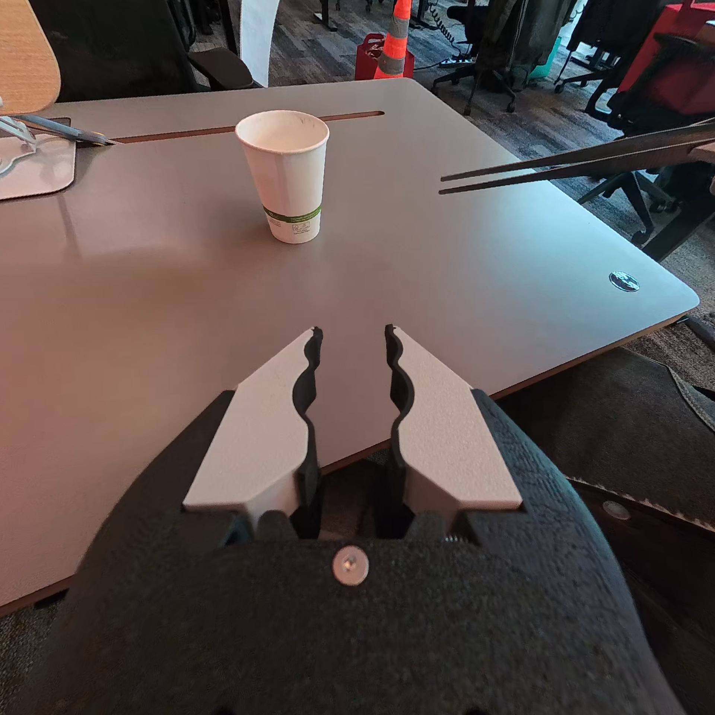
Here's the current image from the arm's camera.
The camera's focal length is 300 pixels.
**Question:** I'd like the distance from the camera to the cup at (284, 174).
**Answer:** Around 29.4 centimetres.

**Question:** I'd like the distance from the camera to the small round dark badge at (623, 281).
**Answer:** Around 37.5 centimetres.

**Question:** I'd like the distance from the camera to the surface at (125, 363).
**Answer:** Around 27.3 centimetres.

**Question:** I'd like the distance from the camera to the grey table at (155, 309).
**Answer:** Around 30.7 centimetres.

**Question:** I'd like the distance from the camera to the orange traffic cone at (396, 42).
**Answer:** Around 132.3 centimetres.

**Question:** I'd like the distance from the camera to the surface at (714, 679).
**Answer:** Around 16.6 centimetres.

